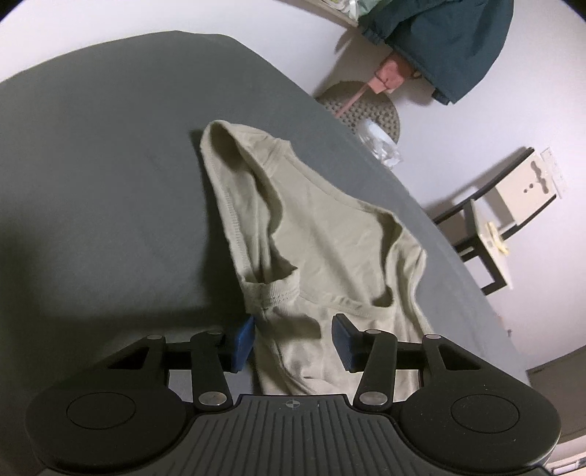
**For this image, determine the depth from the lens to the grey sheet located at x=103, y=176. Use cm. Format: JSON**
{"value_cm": 19}

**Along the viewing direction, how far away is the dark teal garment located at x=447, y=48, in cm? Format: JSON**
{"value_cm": 71}

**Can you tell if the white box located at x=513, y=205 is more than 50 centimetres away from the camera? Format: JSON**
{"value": true}

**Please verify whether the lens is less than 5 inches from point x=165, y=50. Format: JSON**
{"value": false}

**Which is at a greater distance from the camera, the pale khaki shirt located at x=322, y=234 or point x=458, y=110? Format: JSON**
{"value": "point x=458, y=110"}

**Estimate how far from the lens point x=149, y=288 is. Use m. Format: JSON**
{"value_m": 0.18}

